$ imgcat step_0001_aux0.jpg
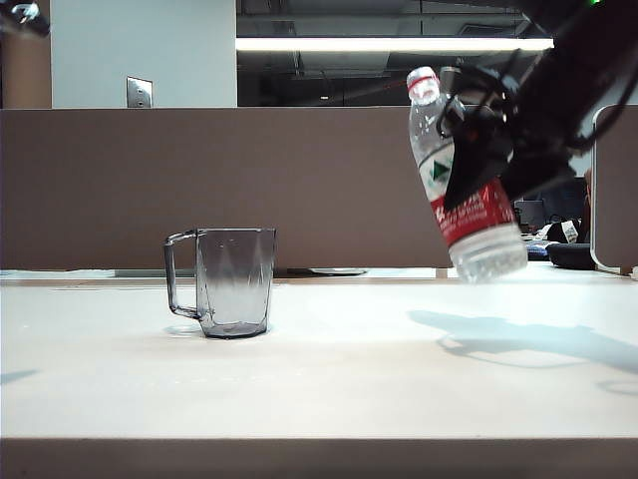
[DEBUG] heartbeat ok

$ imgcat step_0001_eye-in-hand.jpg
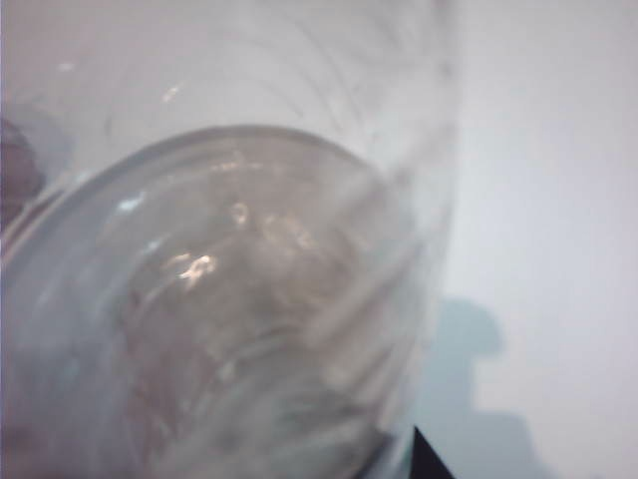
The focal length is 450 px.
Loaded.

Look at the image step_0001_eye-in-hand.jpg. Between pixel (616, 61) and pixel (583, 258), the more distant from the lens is pixel (616, 61).
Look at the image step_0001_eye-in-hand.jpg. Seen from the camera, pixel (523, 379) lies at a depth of 8.5 in.
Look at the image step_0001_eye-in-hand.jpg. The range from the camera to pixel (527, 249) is 9.3 in.
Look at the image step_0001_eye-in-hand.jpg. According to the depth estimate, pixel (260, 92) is 15.1 in from the camera.
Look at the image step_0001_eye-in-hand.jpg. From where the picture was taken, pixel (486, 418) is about 8.4 in away.
